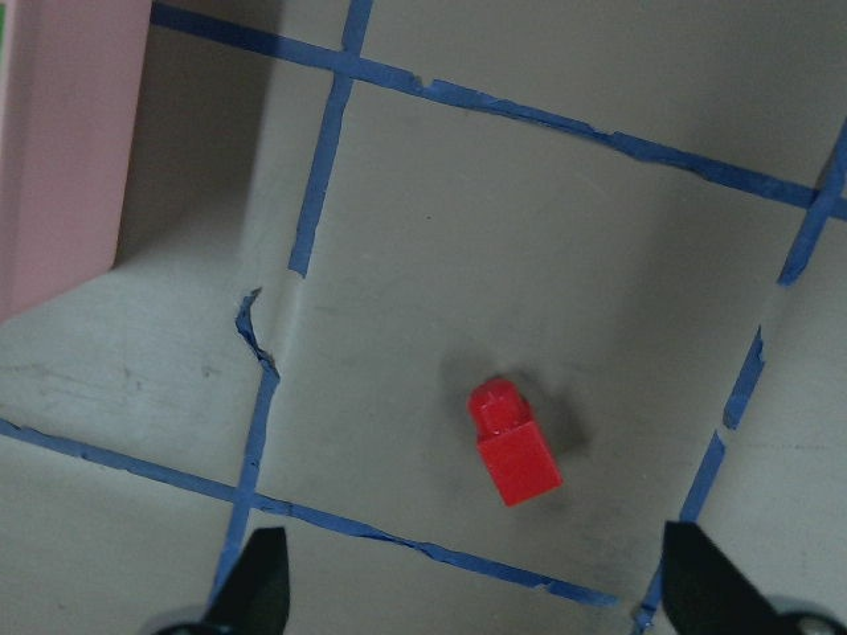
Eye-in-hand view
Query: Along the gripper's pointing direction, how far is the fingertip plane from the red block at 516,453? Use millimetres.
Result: around 138 mm
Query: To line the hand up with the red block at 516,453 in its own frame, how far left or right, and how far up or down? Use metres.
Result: right: 0.032 m, down: 0.024 m
